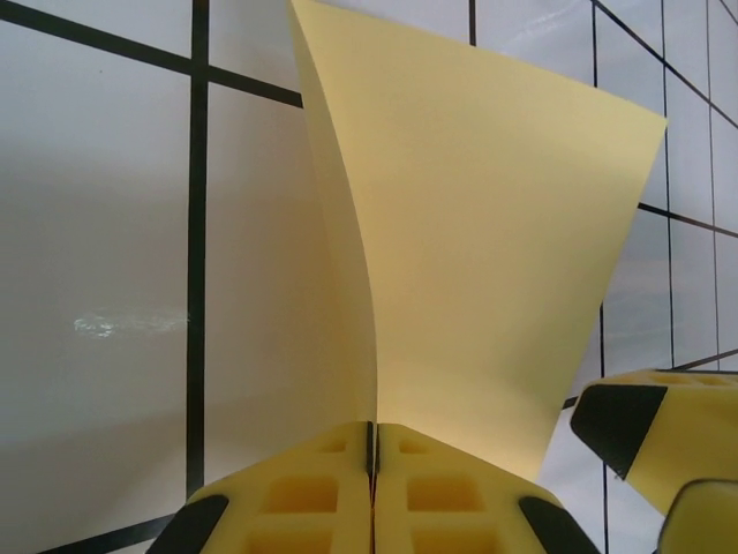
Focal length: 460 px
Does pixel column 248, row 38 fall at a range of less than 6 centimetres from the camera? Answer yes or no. No.
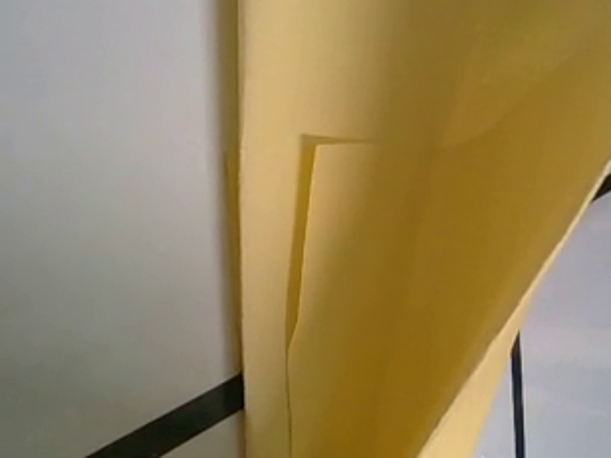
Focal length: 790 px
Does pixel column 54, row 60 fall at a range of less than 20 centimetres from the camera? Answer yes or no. Yes.
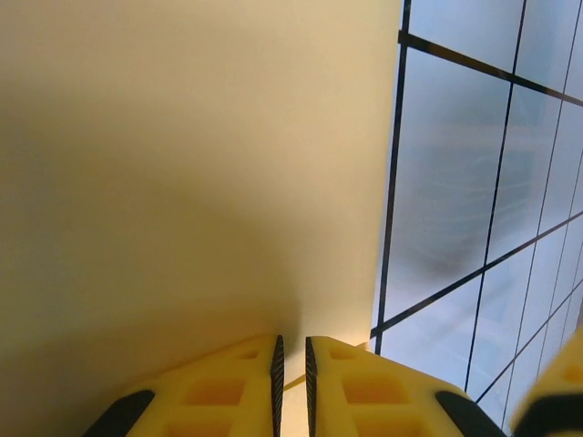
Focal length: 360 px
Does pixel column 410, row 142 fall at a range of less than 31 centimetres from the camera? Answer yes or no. Yes.
